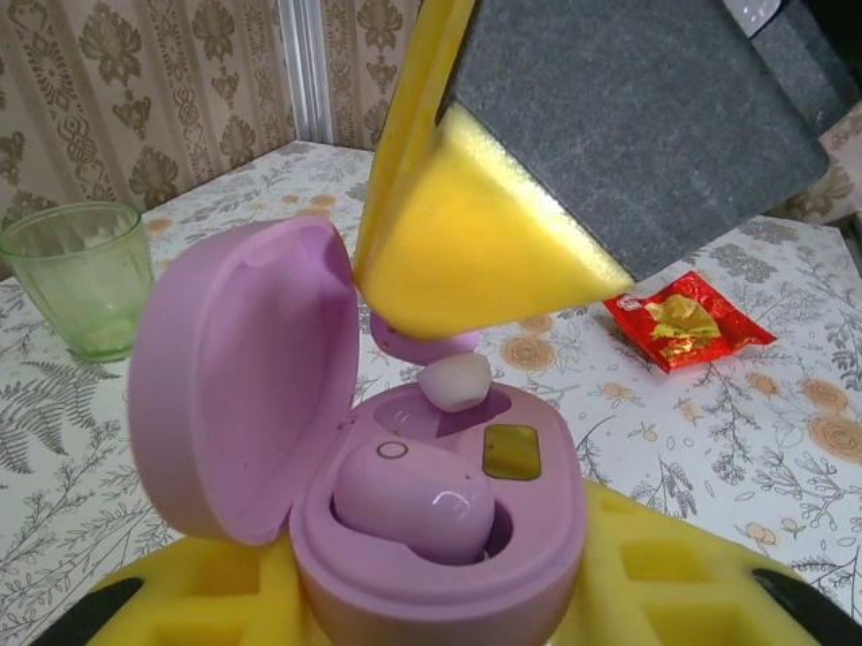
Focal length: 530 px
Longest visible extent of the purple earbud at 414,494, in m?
Roughly 0.020 m at its longest.
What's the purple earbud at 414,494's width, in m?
Around 0.013 m across.
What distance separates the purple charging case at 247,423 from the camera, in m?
Looks like 0.071 m.
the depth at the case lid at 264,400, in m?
Looks like 0.076 m.
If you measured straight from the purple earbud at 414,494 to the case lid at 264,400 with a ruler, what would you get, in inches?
About 1.1 in, straight-line.
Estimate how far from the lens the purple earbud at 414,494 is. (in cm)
Approximately 6.3 cm.
